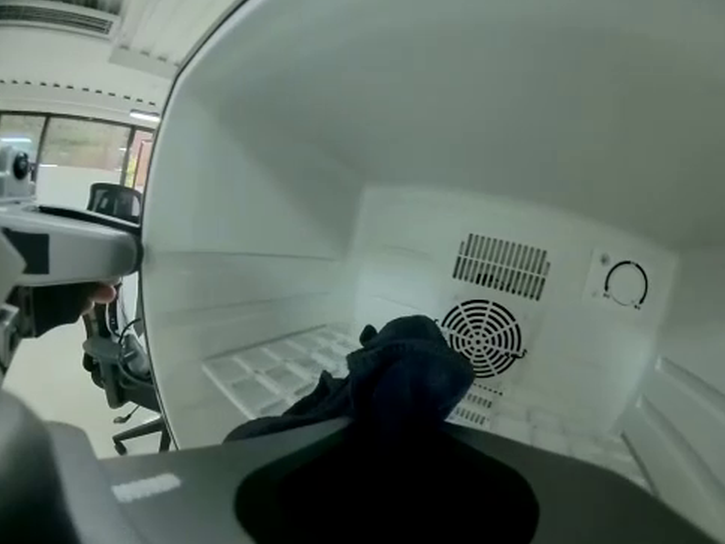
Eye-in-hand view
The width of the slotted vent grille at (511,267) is 5 centimetres.
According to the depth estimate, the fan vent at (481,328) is 21 centimetres from the camera.
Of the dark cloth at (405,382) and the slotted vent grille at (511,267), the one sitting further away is the slotted vent grille.
